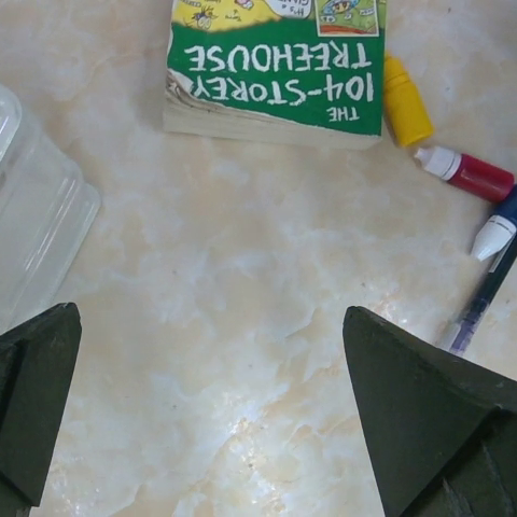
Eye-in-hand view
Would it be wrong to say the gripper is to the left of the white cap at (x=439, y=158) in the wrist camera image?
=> no
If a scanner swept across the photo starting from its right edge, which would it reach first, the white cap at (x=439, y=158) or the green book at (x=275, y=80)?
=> the white cap
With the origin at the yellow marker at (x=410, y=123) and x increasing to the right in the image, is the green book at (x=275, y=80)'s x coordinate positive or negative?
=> negative
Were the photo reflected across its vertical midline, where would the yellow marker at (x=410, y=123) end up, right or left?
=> left
